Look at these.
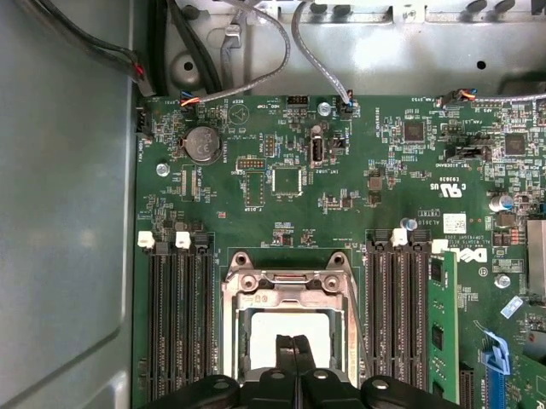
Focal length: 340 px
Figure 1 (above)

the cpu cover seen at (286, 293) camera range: 7.3 inches
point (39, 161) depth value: 4.9 inches
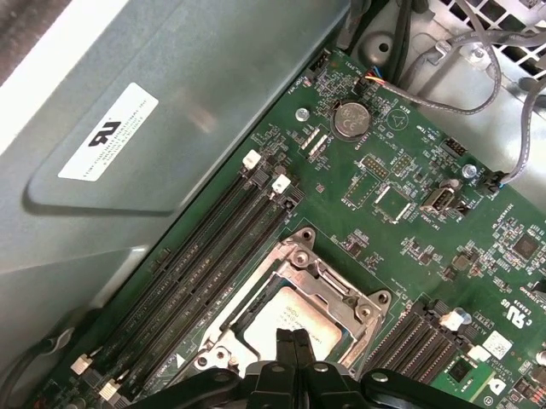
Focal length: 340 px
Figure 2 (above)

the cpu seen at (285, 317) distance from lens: 7.2 inches
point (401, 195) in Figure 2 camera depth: 7.6 inches
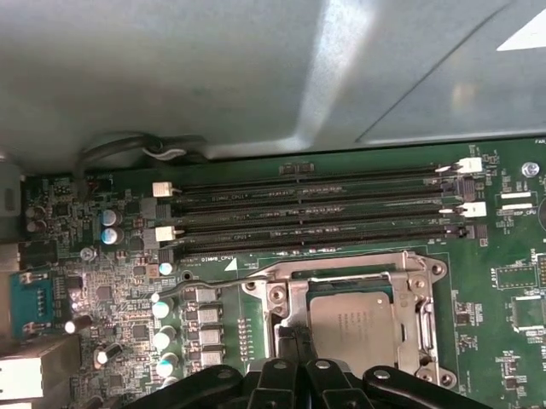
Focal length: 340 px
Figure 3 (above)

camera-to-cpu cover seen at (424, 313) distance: 6.4 inches
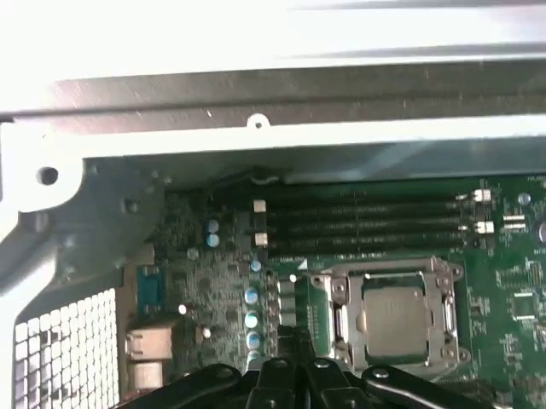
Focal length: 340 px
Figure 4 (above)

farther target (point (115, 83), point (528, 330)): point (528, 330)
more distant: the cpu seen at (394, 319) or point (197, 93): the cpu seen at (394, 319)
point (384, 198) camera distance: 9.0 inches
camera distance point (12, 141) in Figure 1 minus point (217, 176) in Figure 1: -3.4 inches
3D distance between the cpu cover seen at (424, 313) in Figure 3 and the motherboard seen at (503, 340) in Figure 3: 1.8 inches
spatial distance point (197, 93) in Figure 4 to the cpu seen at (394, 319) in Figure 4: 7.6 inches
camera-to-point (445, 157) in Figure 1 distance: 7.6 inches
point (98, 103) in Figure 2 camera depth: 3.0 inches
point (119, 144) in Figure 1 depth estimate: 7.3 inches
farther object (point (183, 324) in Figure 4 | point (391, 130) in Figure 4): point (183, 324) in Figure 4
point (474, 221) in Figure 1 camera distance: 7.6 inches
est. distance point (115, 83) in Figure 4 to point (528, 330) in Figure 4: 11.0 inches
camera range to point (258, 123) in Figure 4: 3.1 inches
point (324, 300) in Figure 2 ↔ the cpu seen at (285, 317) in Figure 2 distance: 0.9 inches
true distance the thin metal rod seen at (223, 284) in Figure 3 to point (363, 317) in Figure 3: 2.8 inches
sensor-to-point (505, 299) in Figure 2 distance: 7.5 inches
